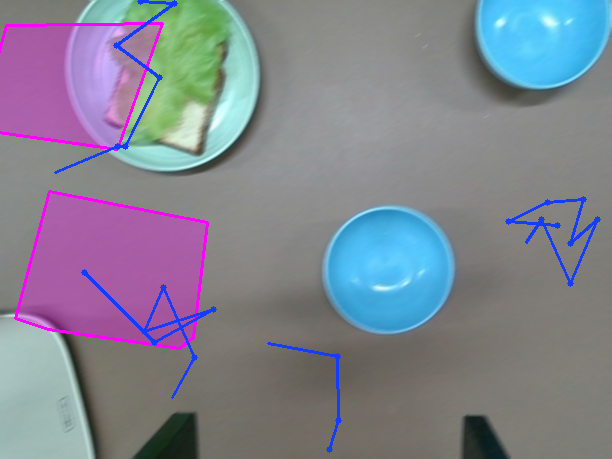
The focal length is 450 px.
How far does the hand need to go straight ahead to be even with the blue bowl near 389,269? Approx. 349 millimetres.
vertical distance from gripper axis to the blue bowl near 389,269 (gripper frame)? 16 millimetres up.
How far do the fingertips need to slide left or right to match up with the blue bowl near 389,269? 43 millimetres to the right.
